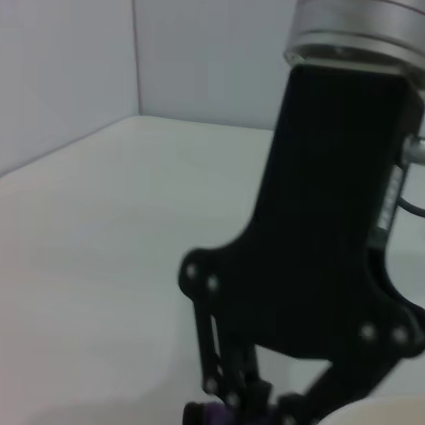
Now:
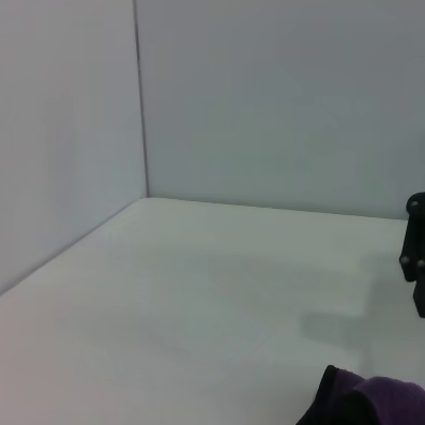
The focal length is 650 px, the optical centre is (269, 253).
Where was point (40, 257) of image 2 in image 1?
[7, 162]
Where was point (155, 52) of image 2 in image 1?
out of view
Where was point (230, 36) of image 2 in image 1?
out of view
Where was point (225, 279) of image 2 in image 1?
[211, 194]
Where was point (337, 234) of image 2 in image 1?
hidden
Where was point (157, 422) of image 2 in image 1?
[109, 331]
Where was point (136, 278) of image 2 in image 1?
[112, 189]
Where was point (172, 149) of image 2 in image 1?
[167, 60]
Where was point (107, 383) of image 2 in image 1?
[58, 289]
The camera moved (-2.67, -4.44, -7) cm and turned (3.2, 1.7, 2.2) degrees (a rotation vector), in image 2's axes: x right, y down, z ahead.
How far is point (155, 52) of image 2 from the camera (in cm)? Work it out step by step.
Match in image 1: out of view, so can't triangulate
Depth by eye ≈ 82.6 cm
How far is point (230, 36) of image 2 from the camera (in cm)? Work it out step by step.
Match in image 1: out of view, so can't triangulate
Depth by eye ≈ 80.1 cm
